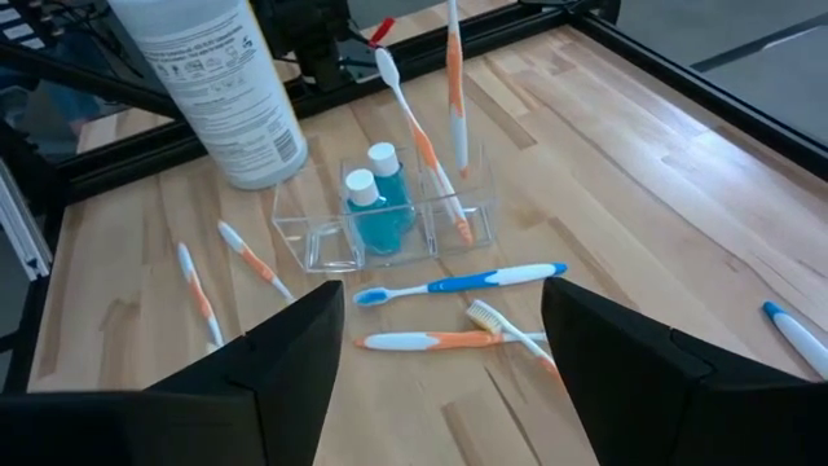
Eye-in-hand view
Does the TCP fall short of the slim white-orange toothbrush @ (185,259) after 20 cm along its heading? Answer: Yes
In this picture, the slim white-orange toothbrush @ (185,259) is left of the gripper or right? Answer: left
